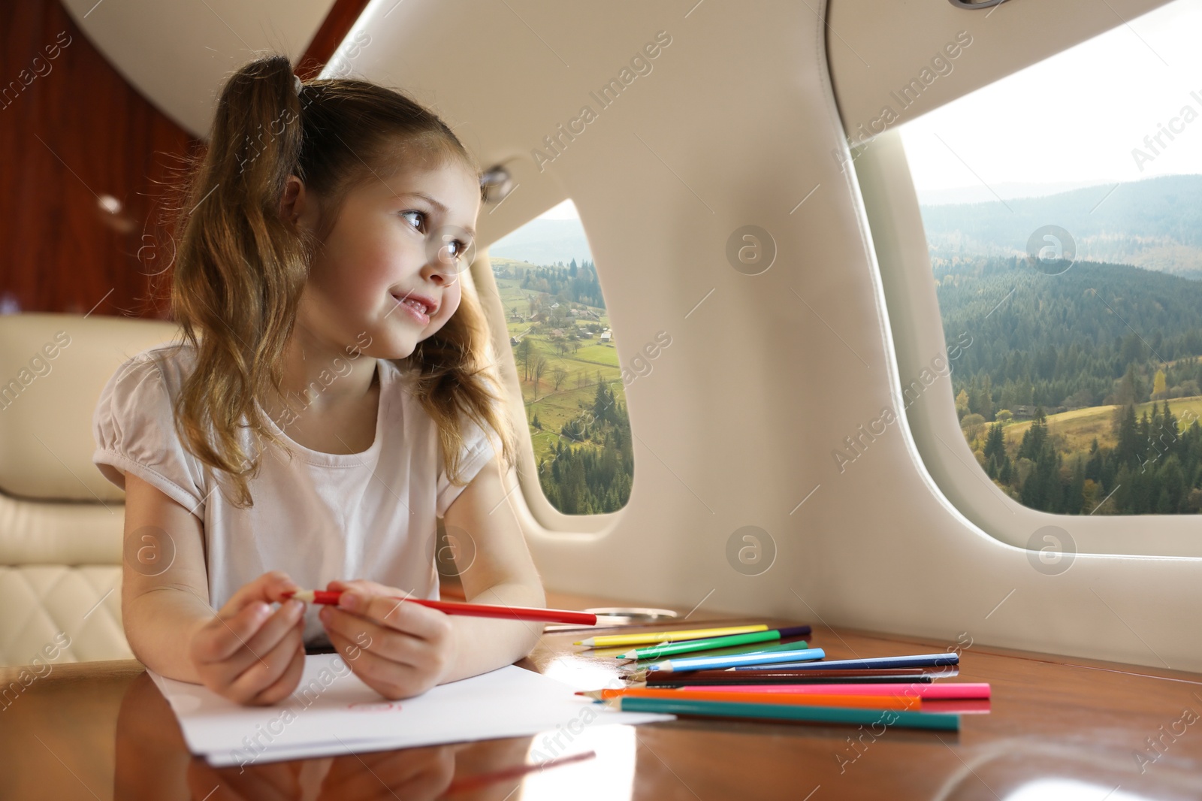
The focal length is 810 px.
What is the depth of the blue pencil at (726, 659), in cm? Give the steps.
Opposite edges: (648, 667), (825, 654)
True size parallel to the image plane ≈ 15.6 cm
Size in the image = √((825 − 648)² + (667 − 654)²) = 177 px
Depth = focal length × true size / size in the image = 810 × 15.6 / 177 = 71.4 cm
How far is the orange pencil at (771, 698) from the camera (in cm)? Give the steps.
Opposite edges: (578, 693), (921, 702)
True size parallel to the image plane ≈ 24.4 cm
Size in the image = √((921 − 578)² + (702 − 693)²) = 343 px
Depth = focal length × true size / size in the image = 810 × 24.4 / 343 = 57.6 cm
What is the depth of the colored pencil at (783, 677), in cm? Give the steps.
Opposite edges: (644, 679), (958, 673)
True size parallel to the image plane ≈ 25.1 cm
Size in the image = √((958 − 644)² + (679 − 673)²) = 314 px
Depth = focal length × true size / size in the image = 810 × 25.1 / 314 = 64.7 cm
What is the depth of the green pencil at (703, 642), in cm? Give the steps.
Opposite edges: (619, 656), (812, 629)
True size parallel to the image plane ≈ 19.9 cm
Size in the image = √((812 − 619)² + (656 − 629)²) = 195 px
Depth = focal length × true size / size in the image = 810 × 19.9 / 195 = 82.7 cm
